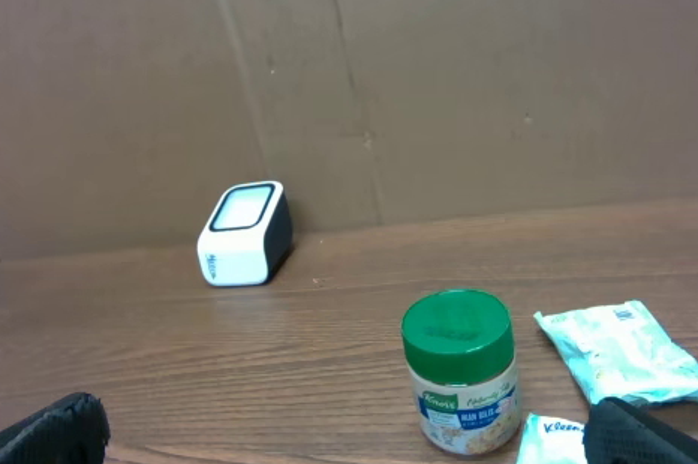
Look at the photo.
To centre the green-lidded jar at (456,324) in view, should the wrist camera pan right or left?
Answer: right
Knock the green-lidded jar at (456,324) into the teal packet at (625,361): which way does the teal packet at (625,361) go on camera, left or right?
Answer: right
